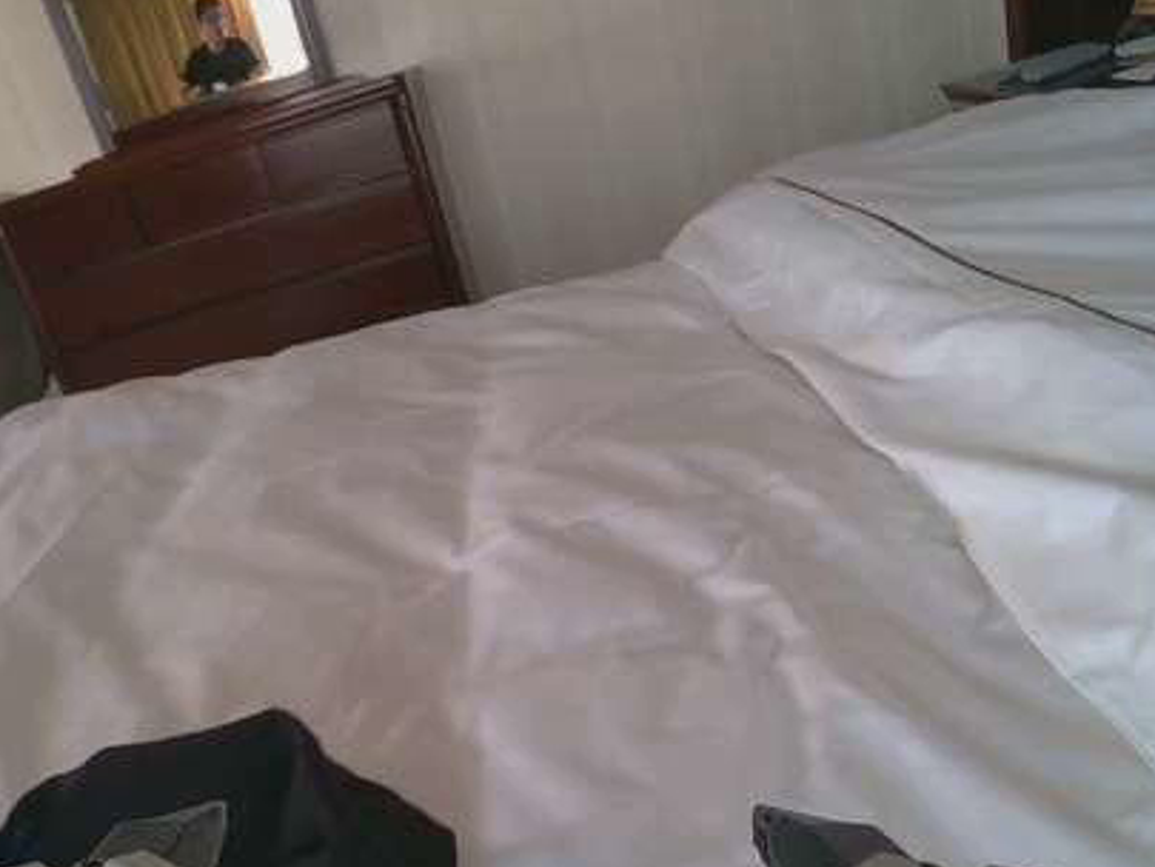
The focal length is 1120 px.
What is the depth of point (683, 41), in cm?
300.6
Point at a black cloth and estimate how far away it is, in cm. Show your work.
Position in the image: (226, 64)
Endpoints: (182, 73), (255, 57)
Size in pixels = sqrt((255 - 182)^2 + (73 - 57)^2) = 75 px
Actual size ≈ 20.8 cm
Distance = focal length * actual size / size in pixels = 1120 * 20.8 / 75 = 310.6 cm
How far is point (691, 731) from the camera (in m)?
0.510
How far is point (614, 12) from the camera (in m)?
2.990
